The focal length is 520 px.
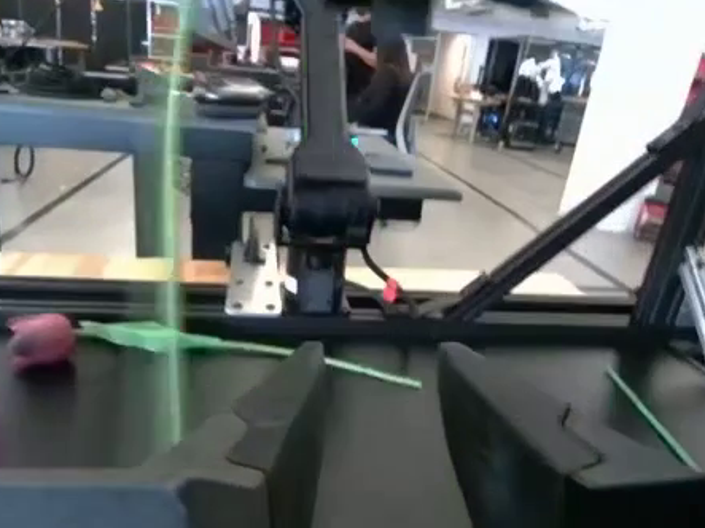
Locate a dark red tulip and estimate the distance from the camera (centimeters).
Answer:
(38,341), 36.5 centimeters

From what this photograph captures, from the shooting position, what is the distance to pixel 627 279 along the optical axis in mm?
3078

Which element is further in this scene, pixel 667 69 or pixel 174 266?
pixel 667 69

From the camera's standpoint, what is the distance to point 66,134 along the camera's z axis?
713 mm

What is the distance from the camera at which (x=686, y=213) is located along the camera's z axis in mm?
496

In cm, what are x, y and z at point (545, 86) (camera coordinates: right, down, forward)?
(181.5, -167.7, 493.5)

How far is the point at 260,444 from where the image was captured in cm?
6.3

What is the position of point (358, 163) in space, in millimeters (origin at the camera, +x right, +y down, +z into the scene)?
(5, -86, 439)

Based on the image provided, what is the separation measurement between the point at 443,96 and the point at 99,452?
5.250 meters

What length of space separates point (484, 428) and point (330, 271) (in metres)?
0.383

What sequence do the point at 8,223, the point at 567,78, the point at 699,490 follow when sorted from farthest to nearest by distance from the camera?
the point at 567,78 → the point at 8,223 → the point at 699,490

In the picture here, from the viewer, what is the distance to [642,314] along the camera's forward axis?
0.536 m

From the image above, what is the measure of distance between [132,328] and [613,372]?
419 mm

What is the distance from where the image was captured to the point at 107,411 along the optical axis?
34.0cm

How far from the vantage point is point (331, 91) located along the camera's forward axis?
445mm

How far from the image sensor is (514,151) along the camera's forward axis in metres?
5.311

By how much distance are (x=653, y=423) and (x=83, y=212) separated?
3285mm

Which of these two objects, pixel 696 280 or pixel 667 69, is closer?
pixel 696 280
